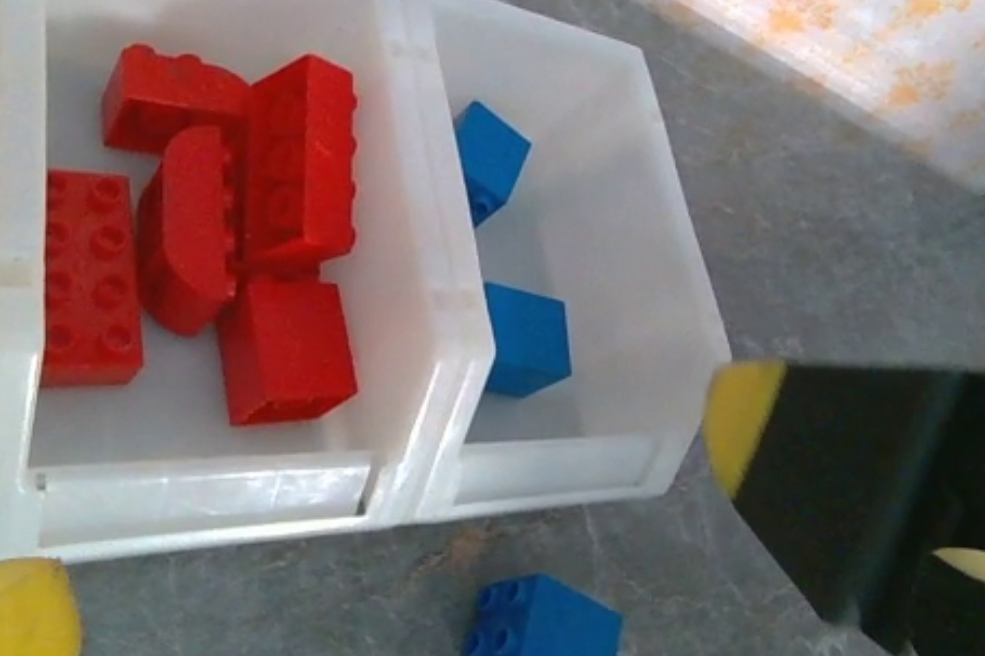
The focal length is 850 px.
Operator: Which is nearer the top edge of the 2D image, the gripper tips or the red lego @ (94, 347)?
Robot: the red lego @ (94, 347)
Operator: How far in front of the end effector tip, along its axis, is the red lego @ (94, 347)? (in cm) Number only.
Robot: 14
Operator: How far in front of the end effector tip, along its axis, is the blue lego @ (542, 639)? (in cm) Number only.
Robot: 13
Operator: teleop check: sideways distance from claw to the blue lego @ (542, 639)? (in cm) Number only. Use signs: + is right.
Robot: +2
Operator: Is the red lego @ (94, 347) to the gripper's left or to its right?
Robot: left
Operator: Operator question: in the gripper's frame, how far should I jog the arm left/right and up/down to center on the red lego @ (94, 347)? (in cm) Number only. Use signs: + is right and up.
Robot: [-11, -5]
